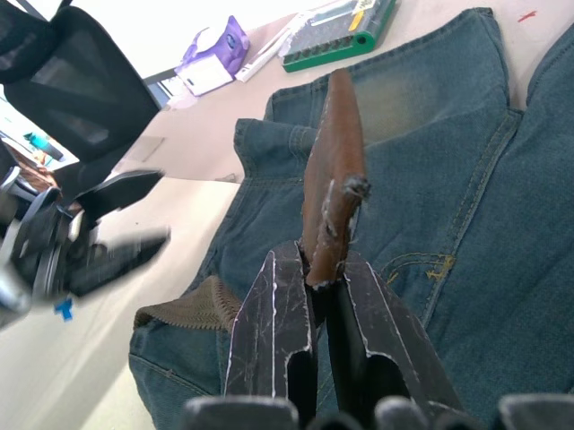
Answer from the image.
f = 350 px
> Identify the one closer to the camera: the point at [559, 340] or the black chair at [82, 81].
point at [559, 340]
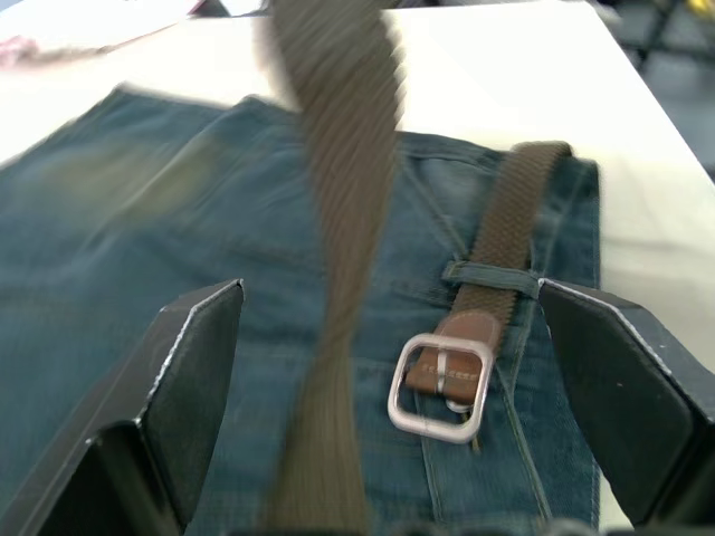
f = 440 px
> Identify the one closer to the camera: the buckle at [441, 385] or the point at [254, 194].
buckle at [441, 385]
